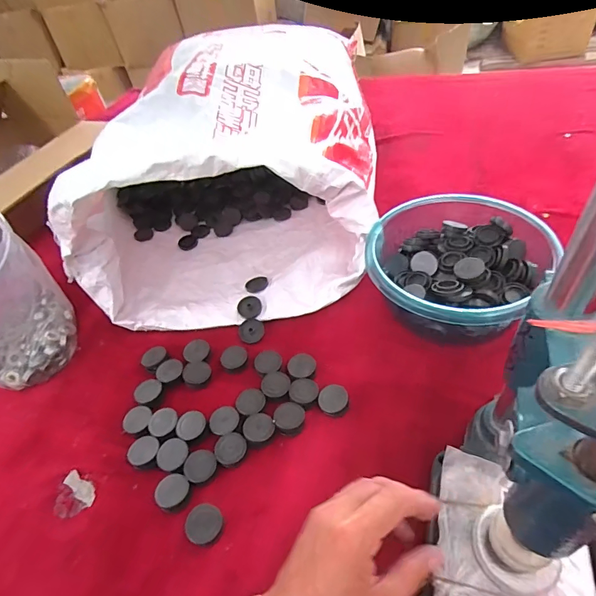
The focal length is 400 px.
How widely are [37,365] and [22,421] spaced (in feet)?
0.224

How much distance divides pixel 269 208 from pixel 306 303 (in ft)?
0.809

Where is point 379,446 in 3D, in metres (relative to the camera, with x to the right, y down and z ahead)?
(0.083, 0.152, 0.412)

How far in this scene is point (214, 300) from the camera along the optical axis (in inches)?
22.60

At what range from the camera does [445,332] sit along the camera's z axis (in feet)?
1.489

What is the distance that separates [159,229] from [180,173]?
0.309 metres

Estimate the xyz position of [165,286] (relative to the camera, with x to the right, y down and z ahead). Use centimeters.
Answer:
(-19.5, -1.7, 59.7)

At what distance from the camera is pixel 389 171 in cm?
75.9

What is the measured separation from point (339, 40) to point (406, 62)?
719mm

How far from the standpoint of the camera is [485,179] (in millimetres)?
694

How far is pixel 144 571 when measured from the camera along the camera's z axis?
1.181 ft

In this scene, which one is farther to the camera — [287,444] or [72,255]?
[72,255]

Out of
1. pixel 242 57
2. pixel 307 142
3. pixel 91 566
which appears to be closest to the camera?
pixel 91 566

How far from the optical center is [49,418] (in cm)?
48.8

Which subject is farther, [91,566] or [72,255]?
[72,255]

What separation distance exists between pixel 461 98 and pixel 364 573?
0.953 meters

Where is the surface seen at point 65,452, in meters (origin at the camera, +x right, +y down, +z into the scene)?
(-0.261, 0.174, 0.453)

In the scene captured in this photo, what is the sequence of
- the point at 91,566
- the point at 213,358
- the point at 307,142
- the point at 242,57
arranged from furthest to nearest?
the point at 242,57 > the point at 307,142 > the point at 213,358 > the point at 91,566

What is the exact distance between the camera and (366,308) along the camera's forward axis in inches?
20.47

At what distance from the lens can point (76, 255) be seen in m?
0.521

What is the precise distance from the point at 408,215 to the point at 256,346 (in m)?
0.266

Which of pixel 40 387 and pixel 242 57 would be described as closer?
pixel 40 387

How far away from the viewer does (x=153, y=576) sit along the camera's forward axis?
35.7 cm
